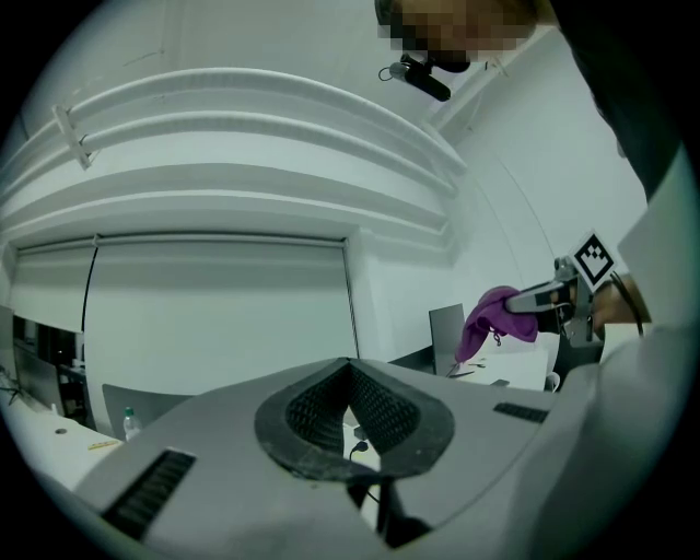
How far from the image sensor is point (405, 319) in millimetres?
961

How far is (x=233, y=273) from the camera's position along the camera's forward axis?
79.0 cm

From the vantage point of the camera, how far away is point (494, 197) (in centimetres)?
109.0

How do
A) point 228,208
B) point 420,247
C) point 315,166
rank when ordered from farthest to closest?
point 420,247
point 315,166
point 228,208

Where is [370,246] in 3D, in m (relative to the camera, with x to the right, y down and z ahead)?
(0.130, -0.196, 0.991)

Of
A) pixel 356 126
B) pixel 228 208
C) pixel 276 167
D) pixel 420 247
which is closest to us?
pixel 228 208

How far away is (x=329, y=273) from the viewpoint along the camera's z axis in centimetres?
105.7

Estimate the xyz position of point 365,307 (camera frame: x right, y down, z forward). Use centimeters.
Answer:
(9.7, 16.9, 93.4)

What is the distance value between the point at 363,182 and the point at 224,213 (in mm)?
848

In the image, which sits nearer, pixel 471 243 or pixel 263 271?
pixel 263 271

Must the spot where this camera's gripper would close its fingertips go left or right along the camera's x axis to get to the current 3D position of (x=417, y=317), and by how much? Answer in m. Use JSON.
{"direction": "right", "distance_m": 0.437}

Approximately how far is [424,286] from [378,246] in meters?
0.459

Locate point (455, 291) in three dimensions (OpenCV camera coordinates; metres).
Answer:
(0.969, 0.117, 1.346)

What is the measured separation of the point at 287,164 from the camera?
0.772 meters

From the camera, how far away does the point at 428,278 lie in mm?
1192

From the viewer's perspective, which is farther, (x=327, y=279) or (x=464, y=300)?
(x=464, y=300)

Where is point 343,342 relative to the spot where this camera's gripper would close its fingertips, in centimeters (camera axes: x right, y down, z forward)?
(-3.7, 33.6, 84.7)

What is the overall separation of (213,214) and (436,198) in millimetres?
1850

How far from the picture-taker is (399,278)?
104.4 cm

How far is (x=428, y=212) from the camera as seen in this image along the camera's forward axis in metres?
1.300

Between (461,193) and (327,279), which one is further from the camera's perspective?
(461,193)

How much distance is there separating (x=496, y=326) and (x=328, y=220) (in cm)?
89.6

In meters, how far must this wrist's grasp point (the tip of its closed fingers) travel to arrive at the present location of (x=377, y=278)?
0.844

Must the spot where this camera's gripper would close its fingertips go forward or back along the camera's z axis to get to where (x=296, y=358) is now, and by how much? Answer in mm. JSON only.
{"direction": "forward", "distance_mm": 701}

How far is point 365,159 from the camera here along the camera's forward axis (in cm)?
75.8

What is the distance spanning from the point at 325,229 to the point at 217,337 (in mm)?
853

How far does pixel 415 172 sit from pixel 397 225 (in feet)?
1.360
